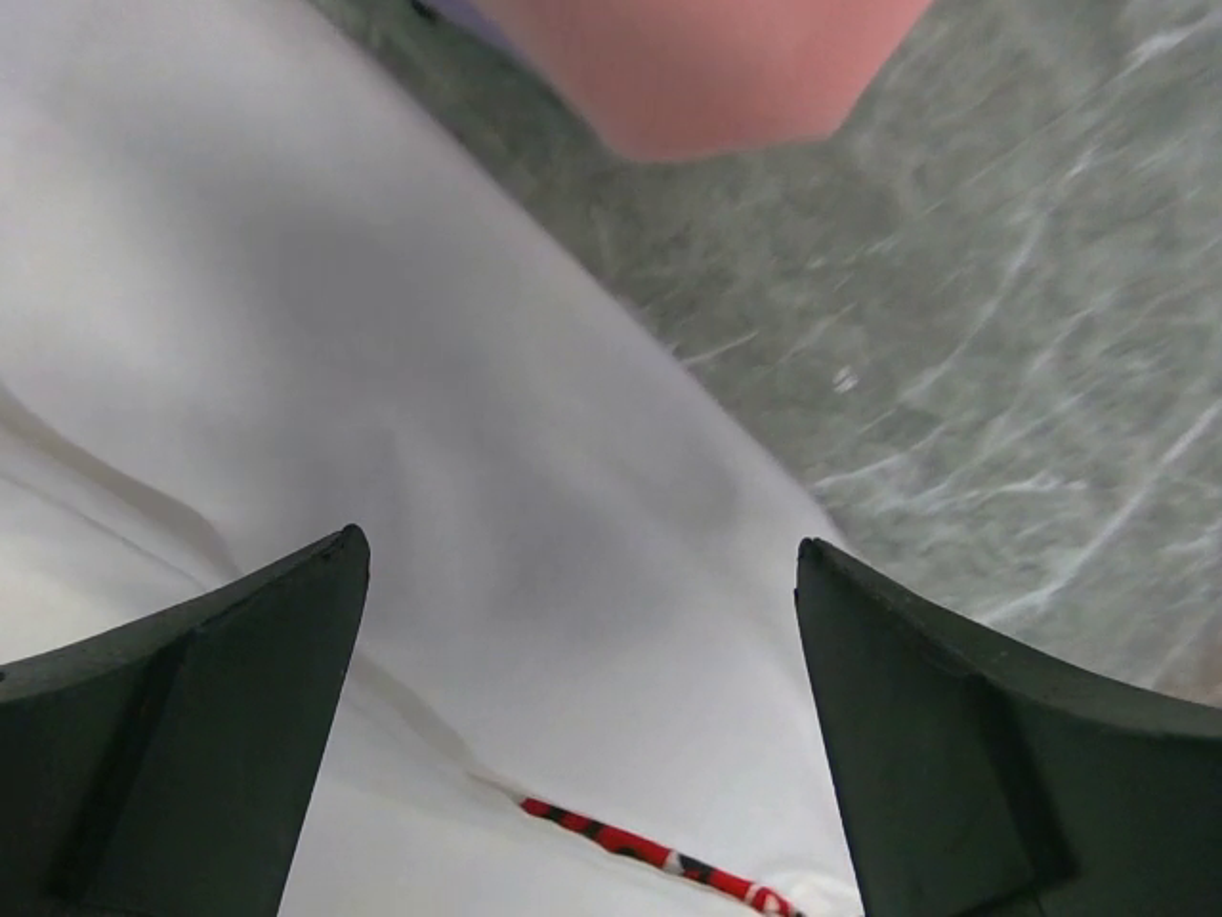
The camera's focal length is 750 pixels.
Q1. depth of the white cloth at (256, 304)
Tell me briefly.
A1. I'd say 14.6 cm.

